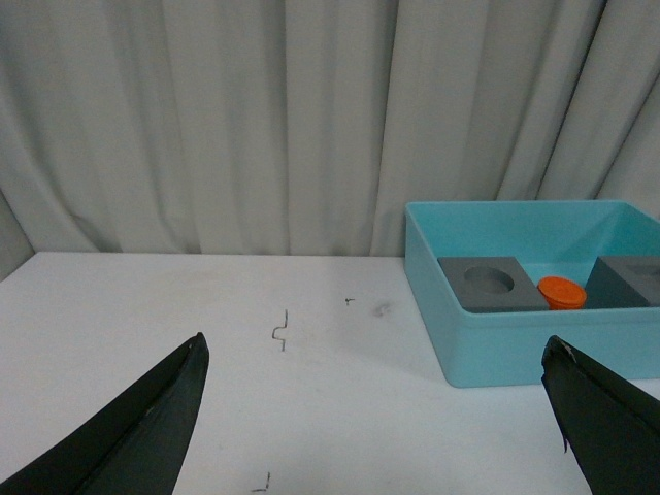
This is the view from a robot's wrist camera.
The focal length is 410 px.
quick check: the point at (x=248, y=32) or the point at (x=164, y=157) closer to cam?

The point at (x=248, y=32)

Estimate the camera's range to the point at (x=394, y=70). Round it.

46 cm

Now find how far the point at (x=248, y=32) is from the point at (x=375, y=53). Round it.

14 cm

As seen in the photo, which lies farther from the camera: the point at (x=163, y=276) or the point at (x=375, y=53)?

The point at (x=163, y=276)

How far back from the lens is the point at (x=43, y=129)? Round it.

52 cm

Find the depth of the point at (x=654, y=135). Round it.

51 cm

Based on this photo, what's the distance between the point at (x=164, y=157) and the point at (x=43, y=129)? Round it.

15 cm

